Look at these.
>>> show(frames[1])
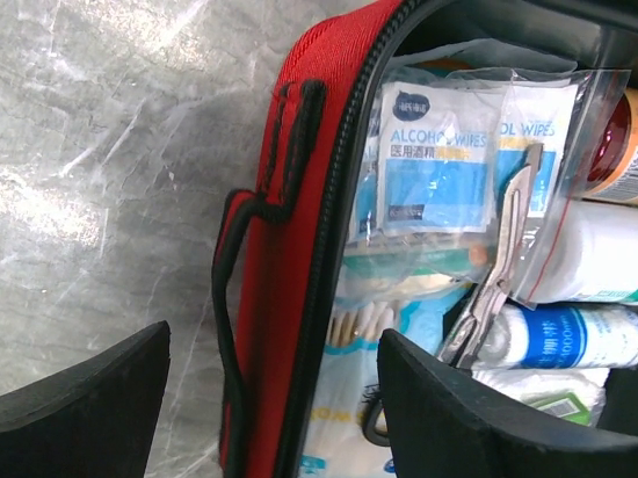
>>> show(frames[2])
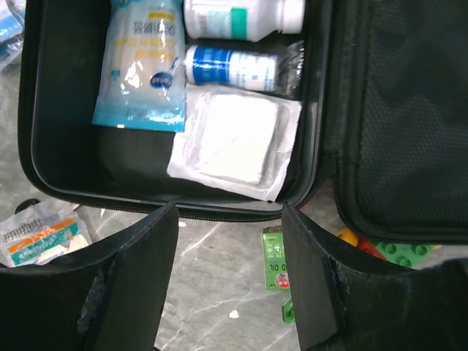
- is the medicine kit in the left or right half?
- Right
